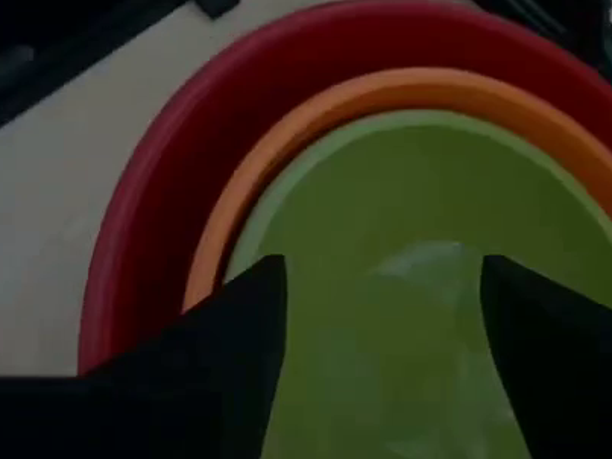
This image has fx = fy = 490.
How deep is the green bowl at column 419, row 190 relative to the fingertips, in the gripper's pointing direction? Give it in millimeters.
98

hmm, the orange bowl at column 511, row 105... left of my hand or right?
right

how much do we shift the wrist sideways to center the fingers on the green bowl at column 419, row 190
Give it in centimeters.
right: 2.6

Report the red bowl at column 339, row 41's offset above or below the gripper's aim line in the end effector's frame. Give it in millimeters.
up: 42

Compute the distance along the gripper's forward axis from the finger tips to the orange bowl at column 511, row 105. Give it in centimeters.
10.5

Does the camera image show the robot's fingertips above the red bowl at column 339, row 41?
no

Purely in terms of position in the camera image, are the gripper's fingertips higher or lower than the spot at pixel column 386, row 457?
higher

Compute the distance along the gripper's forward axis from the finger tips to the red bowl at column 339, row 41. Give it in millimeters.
106

